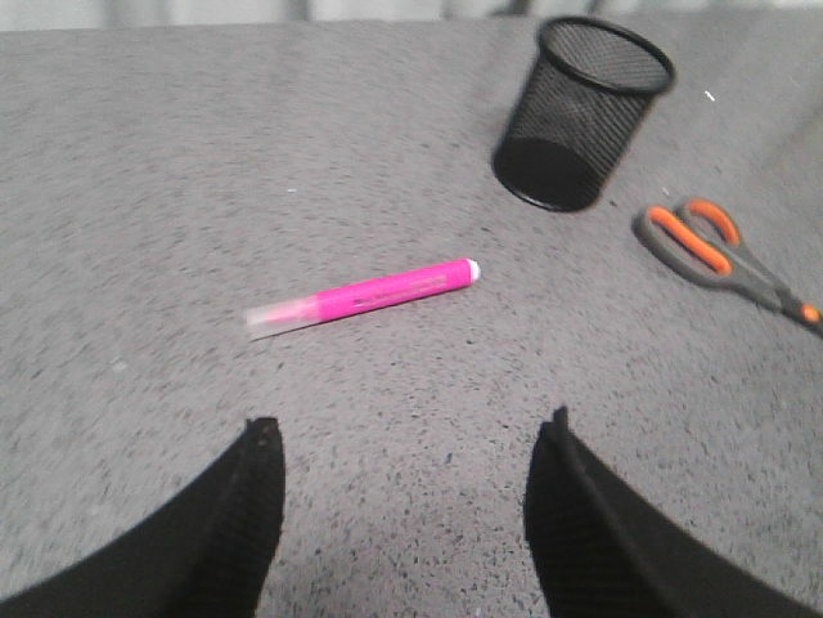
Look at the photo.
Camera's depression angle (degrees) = 49
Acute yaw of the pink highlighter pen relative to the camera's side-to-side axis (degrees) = 22
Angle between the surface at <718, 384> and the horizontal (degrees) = 0
